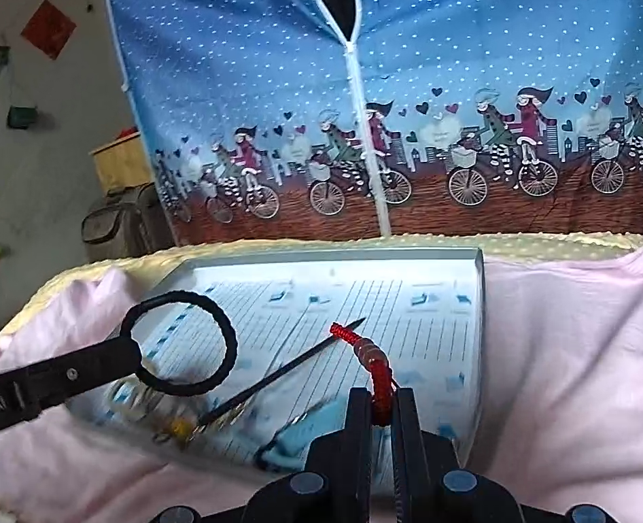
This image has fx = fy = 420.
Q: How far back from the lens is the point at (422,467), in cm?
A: 7.4 centimetres
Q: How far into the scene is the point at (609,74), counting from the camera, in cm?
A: 70.5 centimetres
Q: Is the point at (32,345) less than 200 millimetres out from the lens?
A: no
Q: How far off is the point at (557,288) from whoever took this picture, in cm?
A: 32.2 centimetres
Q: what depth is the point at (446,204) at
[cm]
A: 98.5 centimetres
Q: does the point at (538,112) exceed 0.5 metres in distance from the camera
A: yes
